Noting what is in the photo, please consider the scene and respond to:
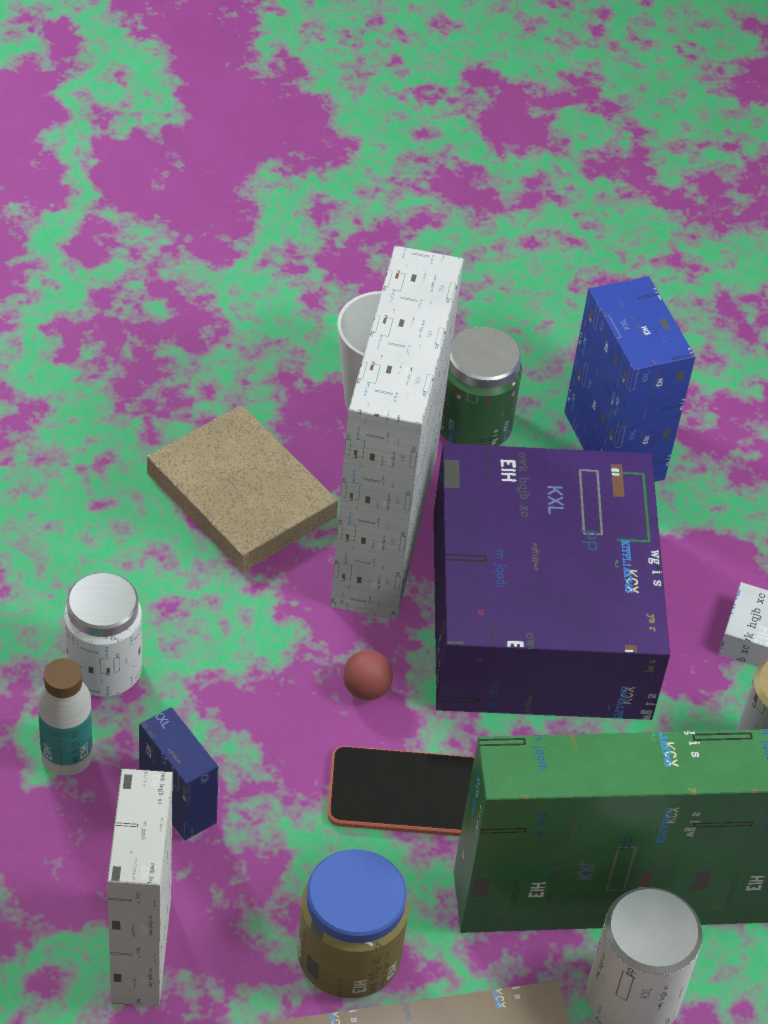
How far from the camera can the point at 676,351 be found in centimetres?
212.5

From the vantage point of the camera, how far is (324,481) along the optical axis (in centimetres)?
222.0

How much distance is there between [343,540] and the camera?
2.055m

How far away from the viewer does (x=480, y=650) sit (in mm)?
1999

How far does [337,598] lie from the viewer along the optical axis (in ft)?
6.945

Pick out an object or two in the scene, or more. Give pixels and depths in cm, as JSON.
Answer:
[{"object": "box", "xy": [548, 583], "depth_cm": 204.1}, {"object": "jar", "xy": [481, 387], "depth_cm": 218.7}]

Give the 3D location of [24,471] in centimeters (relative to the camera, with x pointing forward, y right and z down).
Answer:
(220.1, -32.7, -3.7)

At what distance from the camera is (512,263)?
242.0 centimetres

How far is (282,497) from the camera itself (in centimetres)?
217.2

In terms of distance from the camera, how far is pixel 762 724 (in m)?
1.965

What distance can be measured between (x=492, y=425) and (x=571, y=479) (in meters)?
0.136

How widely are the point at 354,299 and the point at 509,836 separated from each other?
60.8 centimetres

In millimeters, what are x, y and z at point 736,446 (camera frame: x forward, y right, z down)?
(2285, 332, -62)

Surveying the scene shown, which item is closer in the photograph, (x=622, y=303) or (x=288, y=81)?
(x=622, y=303)

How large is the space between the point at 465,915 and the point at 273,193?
0.864 meters

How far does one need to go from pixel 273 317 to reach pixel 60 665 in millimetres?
544

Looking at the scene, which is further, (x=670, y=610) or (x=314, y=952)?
(x=670, y=610)

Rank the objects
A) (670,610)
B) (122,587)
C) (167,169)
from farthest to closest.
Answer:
(167,169), (670,610), (122,587)
